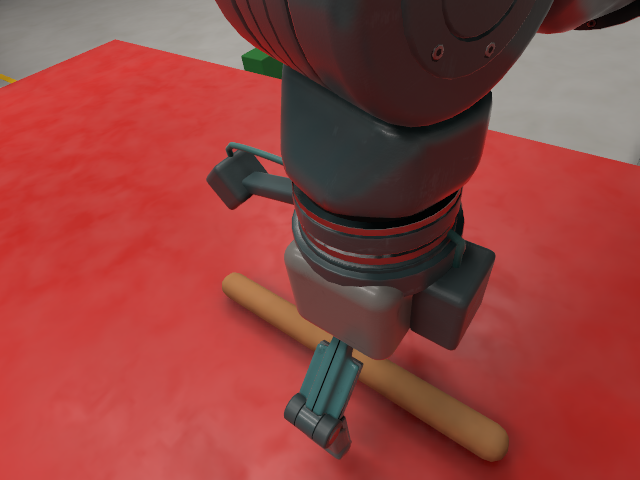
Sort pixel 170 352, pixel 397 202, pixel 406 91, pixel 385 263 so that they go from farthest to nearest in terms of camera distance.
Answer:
pixel 170 352
pixel 385 263
pixel 397 202
pixel 406 91

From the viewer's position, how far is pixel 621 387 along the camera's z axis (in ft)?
0.867

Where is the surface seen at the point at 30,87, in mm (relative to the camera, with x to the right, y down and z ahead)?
(-531, -280, 736)

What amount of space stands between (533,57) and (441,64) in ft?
9.571

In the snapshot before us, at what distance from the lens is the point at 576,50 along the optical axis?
2472 millimetres

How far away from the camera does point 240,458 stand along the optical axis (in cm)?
25.9

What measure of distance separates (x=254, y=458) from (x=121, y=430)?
99 millimetres

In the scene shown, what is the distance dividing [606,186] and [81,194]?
0.577 meters

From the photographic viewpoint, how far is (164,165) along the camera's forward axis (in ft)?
1.665

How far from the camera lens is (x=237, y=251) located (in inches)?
15.29

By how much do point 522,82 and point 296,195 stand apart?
2565mm

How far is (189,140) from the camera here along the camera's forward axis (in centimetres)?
54.4

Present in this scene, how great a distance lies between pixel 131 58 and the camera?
30.91 inches

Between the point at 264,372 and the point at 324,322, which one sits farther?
the point at 264,372

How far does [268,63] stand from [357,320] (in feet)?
8.578

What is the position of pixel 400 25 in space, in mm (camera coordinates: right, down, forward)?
(15, -40, 75)

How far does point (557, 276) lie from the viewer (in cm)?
33.0

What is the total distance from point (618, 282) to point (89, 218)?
51.5cm

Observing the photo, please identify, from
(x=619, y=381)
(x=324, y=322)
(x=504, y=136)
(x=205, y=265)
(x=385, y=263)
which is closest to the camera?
(x=385, y=263)

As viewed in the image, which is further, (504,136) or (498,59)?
(504,136)

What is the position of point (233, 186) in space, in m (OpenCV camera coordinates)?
(-0.045, -0.028, 0.209)

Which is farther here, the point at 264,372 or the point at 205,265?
the point at 205,265

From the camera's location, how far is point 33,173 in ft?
1.730
